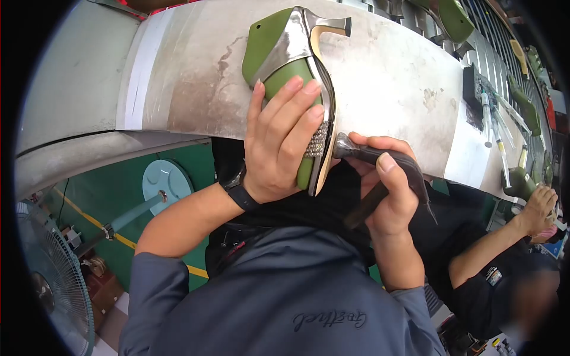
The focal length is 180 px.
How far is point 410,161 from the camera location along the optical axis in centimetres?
16.0

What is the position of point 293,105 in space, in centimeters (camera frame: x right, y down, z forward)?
(-0.1, -6.5, 15.0)

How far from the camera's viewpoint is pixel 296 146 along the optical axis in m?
0.16

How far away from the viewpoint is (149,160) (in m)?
0.92

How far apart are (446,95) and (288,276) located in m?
0.39

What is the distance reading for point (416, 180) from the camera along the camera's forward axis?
164 mm

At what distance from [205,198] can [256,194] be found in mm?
76

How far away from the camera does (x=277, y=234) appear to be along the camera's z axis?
0.32m

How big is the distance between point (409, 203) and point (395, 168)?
42 millimetres

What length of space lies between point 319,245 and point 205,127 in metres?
0.26

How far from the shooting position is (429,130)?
23.3 cm

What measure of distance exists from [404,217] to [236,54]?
296mm

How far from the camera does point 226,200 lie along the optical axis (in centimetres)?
23.8

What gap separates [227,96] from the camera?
218 mm

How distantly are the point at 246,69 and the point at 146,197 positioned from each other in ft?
4.11

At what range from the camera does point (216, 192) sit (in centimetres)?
24.0

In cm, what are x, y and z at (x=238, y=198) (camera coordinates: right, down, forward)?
(-7.6, 2.4, 24.0)

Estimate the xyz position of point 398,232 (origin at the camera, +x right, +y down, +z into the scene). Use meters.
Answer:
(0.129, 0.064, 0.195)
